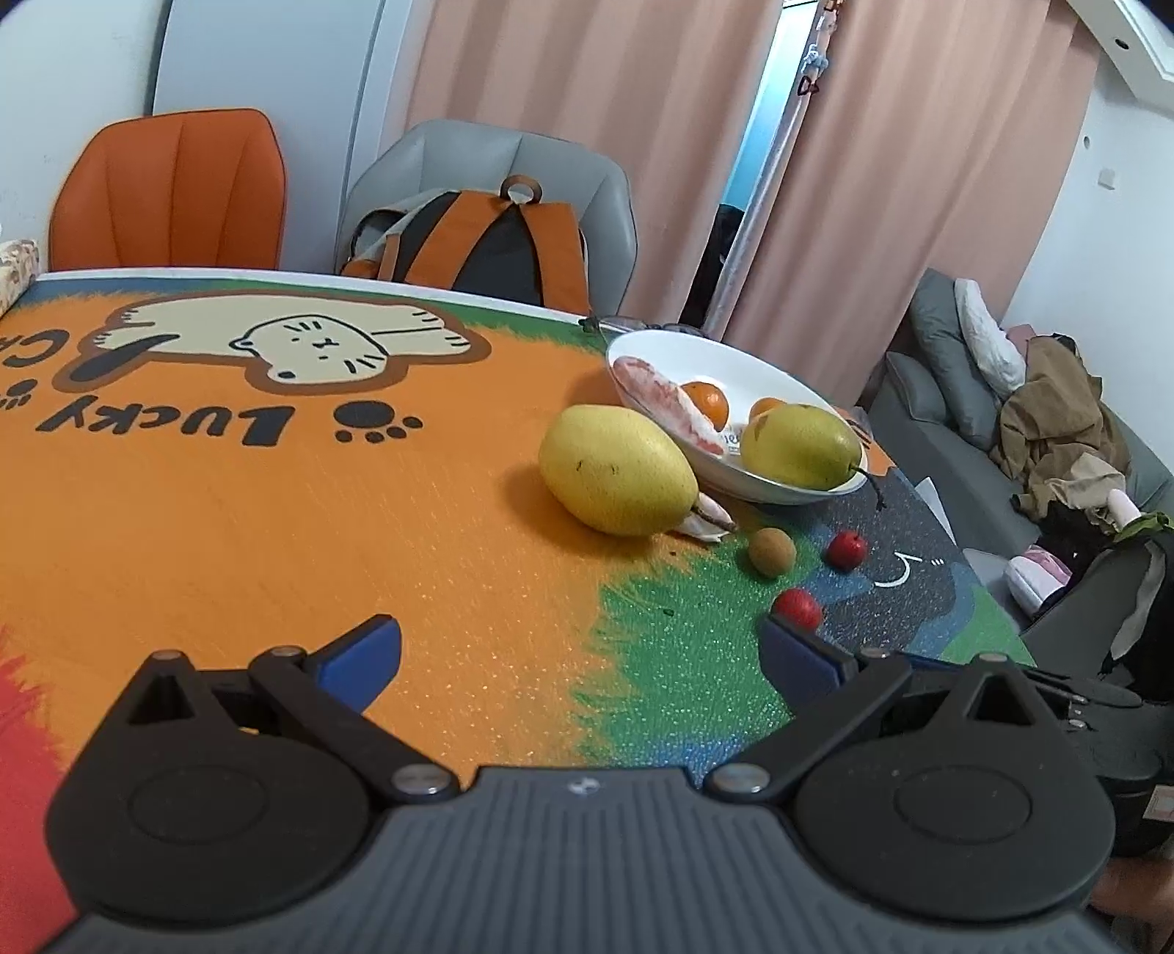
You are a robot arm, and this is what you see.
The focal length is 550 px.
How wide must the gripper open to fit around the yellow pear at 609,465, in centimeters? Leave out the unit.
7.7
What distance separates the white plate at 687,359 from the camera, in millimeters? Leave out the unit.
437
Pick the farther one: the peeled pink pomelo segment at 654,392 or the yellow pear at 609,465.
peeled pink pomelo segment
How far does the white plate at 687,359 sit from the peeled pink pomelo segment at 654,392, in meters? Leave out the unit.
0.141
